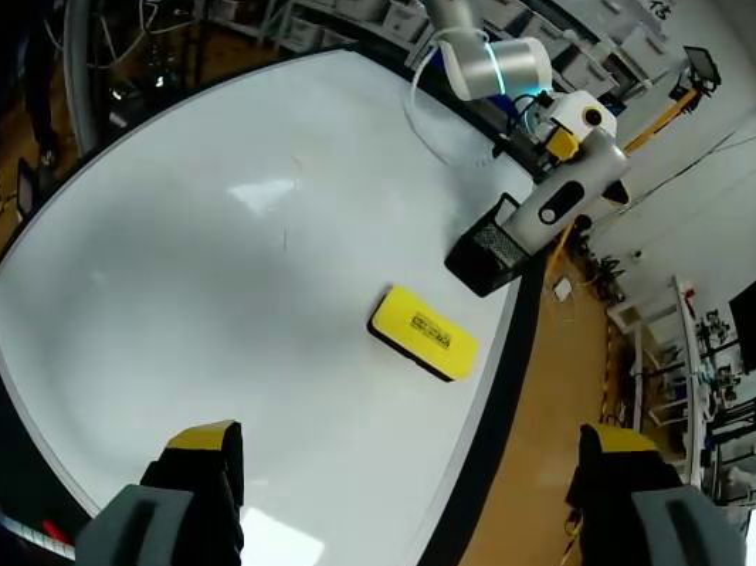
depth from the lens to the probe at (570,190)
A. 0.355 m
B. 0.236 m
B
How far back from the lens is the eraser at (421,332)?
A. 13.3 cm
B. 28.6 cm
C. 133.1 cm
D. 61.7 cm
B
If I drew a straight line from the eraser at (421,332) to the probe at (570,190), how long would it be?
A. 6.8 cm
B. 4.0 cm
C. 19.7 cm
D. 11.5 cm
C
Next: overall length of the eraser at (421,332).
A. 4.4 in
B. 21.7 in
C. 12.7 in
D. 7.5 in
A
